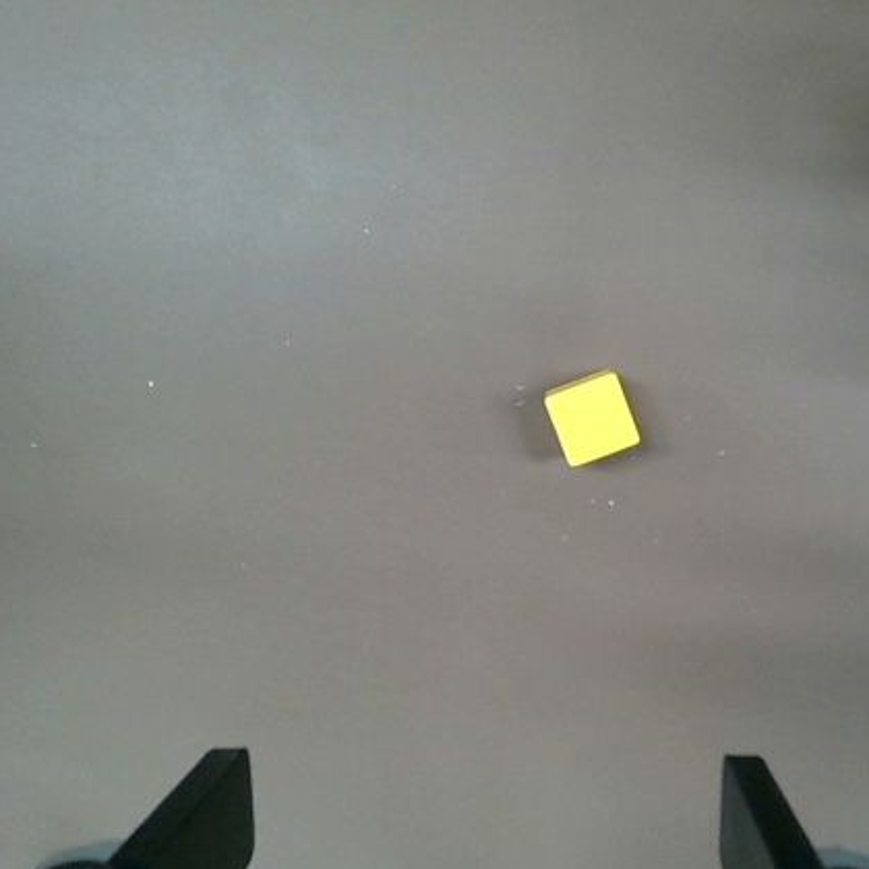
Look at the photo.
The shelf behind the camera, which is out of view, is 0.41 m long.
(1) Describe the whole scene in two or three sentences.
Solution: A single yellow block with rounded corners sits on a plain grey-brown surface dotted with tiny pale specks. Two dark gripper fingers, spread apart, show at the bottom corners of the view.
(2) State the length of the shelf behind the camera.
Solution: 0.41 m
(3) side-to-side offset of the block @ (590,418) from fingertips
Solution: right: 4.3cm
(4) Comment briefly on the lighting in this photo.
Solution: Dim and uneven, with a soft bright patch at upper left.
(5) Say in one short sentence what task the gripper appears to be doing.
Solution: The open gripper seems to be getting ready to pick up a small yellow block.
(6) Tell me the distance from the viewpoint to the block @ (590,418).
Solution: 52.7cm
